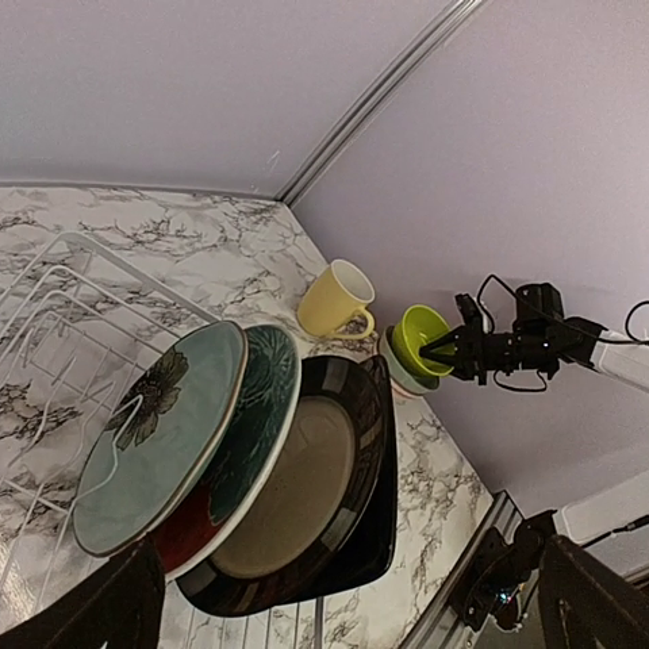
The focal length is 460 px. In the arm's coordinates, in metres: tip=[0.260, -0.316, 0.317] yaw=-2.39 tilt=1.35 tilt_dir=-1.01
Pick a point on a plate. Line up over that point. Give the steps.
Plate: pixel (157, 442)
Spot straight below the gripper: (86, 645)
Gap right in the image ≈ -0.012 m (measured parallel to the ground, though from here the point appears right of the landing spot)
Gap up in the image ≈ 0.126 m
Image right, in the arm's axes = (cos(yaw), sin(yaw)) = (cos(-2.39), sin(-2.39)) = (-0.731, -0.683)
Image up, in the arm's axes = (-sin(yaw), cos(yaw)) = (0.683, -0.731)
Move = gap right * image right + gap up * image up = -0.012 * (-0.731, -0.683) + 0.126 * (0.683, -0.731) = (0.095, -0.084) m
Goal = tip + move = (0.260, -0.316) + (0.095, -0.084) = (0.355, -0.400) m
Length of the move = sqrt(0.095^2 + (-0.084)^2) = 0.127 m
Lined up already (within 0.02 m)? 0.127 >= 0.02, so no
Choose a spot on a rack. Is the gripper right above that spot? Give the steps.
Rack: pixel (14, 413)
Spot straight below the gripper: (86, 645)
Gap right in the image ≈ -0.122 m
Gap up in the image ≈ 0.162 m
Image right, in the arm's axes = (cos(yaw), sin(yaw)) = (cos(-2.39), sin(-2.39)) = (-0.731, -0.683)
Image up, in the arm's axes = (-sin(yaw), cos(yaw)) = (0.683, -0.731)
Move = gap right * image right + gap up * image up = -0.122 * (-0.731, -0.683) + 0.162 * (0.683, -0.731) = (0.200, -0.035) m
Goal = tip + move = (0.260, -0.316) + (0.200, -0.035) = (0.460, -0.351) m
Length of the move = sqrt(0.200^2 + (-0.035)^2) = 0.203 m
Lined up (within 0.02 m)? 0.203 >= 0.02, so no
